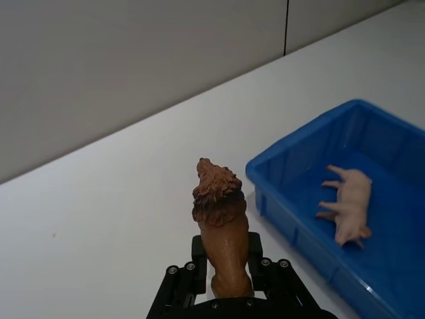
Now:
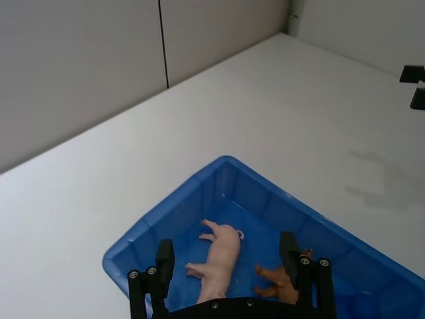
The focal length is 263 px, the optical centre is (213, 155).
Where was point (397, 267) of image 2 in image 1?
out of view
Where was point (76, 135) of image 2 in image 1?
[203, 91]
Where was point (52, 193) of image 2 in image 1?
[188, 131]
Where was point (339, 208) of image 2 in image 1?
out of view
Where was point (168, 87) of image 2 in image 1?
[284, 54]
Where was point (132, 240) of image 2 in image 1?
[270, 157]
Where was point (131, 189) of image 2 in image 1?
[254, 134]
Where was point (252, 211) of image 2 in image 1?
[379, 160]
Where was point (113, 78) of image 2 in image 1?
[240, 40]
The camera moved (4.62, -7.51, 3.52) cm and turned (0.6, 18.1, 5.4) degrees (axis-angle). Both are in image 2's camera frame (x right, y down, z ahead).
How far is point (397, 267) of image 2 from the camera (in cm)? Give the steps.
Match in image 1: out of view, so can't triangulate
Estimated depth: about 23.5 cm
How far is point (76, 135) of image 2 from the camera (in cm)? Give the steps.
Match in image 1: (203, 91)
Lens distortion: small
With the camera's turn undone = (203, 91) rotated by (-0.6, -18.1, -5.4) degrees = (110, 95)
Disparity in y = 95 - 135 = -40 px
Pixels from centre = 95 - 155 = -60 px
Depth = (focal length * move down - pixels from centre * move ahead) / disparity = (263 * (-7.51) - (-60) * 3.52) / (-40) = (-1975.13 - (-211.2)) / (-40) = -1763.93 / (-40) = 44.1 cm
